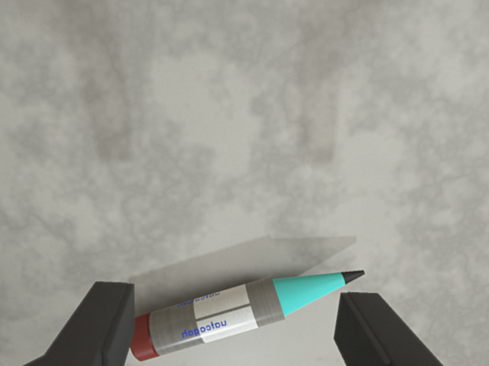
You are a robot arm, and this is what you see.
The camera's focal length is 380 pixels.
shift to point the gripper at pixel 28,130 (cm; count right and down as positive) = [-6.7, -4.6]
fingertip plane to the marker (cm) = 2.0
Vertical gripper aim correction toward the marker (wrist cam) = down
TCP line-up move for pixel 328,326 (cm; count right and down as positive) = [3.8, 3.0]
fingers to pixel 28,130 forward along the gripper's pointing direction (cm) = 3.4
camera depth of pixel 328,326 (cm) = 14.8
